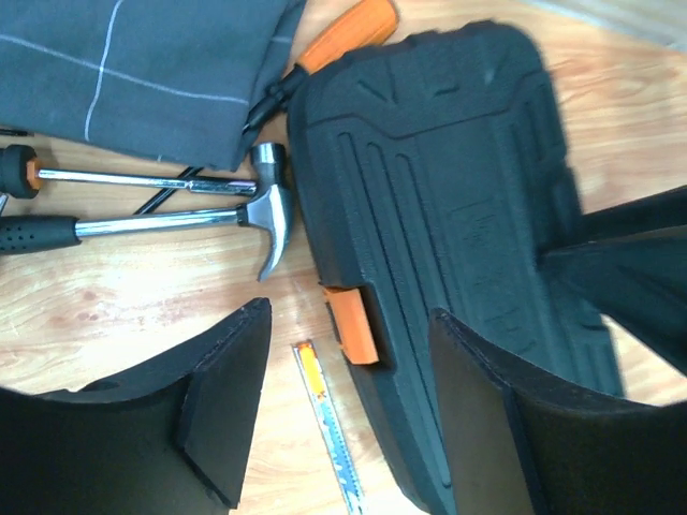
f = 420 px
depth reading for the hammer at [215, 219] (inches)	9
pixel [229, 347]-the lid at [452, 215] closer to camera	pixel [229, 347]
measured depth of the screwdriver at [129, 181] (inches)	8
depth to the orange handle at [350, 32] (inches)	9
